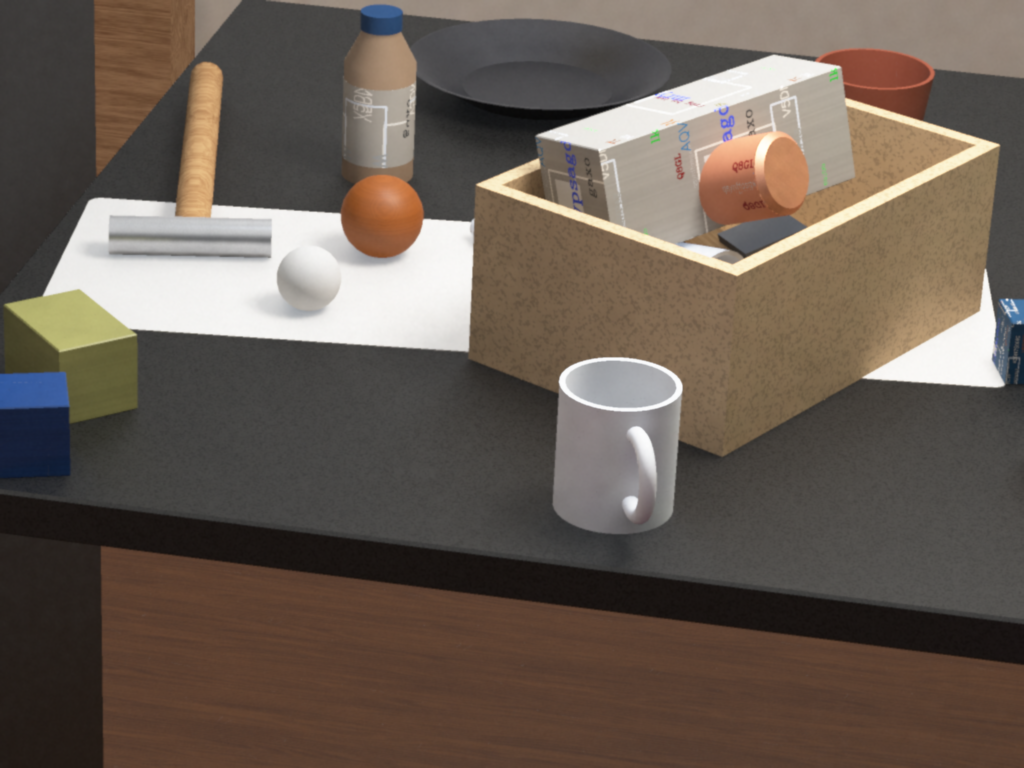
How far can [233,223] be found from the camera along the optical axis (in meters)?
2.158

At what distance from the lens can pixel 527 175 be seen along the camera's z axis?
2.011m

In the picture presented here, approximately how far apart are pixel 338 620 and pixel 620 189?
168.4 centimetres

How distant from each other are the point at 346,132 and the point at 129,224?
0.212 metres

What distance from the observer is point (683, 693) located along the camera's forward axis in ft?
11.392

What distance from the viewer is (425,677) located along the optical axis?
347.8 centimetres

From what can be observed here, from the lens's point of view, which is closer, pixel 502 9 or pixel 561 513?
pixel 561 513

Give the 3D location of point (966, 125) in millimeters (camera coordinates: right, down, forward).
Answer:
(352, -200, 2467)

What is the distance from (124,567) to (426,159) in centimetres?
142.4

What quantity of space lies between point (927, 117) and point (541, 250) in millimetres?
606

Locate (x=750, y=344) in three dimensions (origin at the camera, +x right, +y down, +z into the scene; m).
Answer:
(0.144, -0.024, 1.916)

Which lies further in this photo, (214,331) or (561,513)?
(214,331)

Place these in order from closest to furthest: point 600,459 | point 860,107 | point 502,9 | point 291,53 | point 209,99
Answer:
point 600,459
point 860,107
point 209,99
point 291,53
point 502,9

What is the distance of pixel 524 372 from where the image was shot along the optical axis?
2.013m

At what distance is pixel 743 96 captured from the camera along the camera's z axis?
2.012 metres

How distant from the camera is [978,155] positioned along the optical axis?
2074 mm

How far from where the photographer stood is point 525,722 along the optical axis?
340.3 cm
